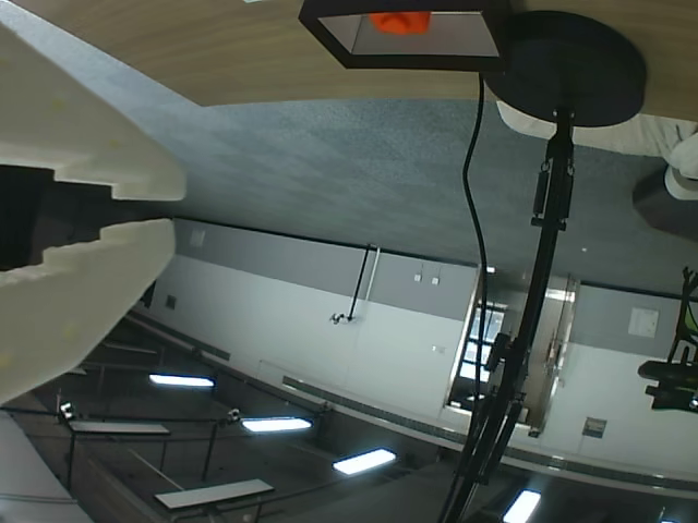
Point (377, 32) appears at a camera distance of forty-three centimetres.
Point (424, 300) appears at a camera distance of five hundred three centimetres.
Point (641, 243) appears at a camera distance of two hundred seventy-six centimetres.
Point (560, 426) appears at a camera distance of four hundred fifteen centimetres.
